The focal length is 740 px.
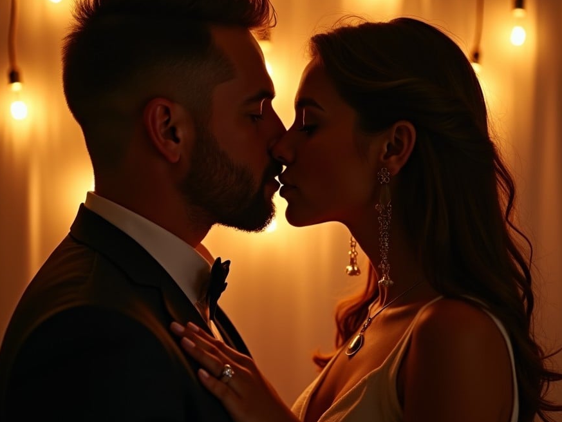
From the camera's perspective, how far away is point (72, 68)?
4.68ft

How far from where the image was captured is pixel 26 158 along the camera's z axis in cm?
214

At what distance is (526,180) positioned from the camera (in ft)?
7.38

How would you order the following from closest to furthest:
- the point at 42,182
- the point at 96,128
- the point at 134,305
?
1. the point at 134,305
2. the point at 96,128
3. the point at 42,182

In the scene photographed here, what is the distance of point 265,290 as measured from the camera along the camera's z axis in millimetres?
2207

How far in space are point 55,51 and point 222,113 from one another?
970 millimetres

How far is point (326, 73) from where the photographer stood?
155cm

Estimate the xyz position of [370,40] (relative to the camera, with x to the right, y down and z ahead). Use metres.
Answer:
(0.18, -0.35, 1.52)

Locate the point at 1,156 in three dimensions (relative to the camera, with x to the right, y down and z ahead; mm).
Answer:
(-806, -156, 2141)

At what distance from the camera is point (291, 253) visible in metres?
2.21

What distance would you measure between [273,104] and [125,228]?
3.29ft

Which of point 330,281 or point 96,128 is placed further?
point 330,281

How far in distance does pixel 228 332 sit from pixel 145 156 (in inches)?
16.9

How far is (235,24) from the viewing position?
151cm

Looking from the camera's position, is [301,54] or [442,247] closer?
[442,247]

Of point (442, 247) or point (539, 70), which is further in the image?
point (539, 70)

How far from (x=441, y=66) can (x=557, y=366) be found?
46.1 inches

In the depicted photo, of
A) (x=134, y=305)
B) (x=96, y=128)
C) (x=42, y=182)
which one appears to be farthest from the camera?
(x=42, y=182)

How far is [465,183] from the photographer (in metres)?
1.45

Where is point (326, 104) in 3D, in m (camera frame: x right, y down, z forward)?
(0.09, -0.22, 1.54)

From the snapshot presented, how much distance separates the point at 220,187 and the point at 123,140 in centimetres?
20

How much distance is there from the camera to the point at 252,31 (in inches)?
64.9

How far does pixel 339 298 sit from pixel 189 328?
1.06 m
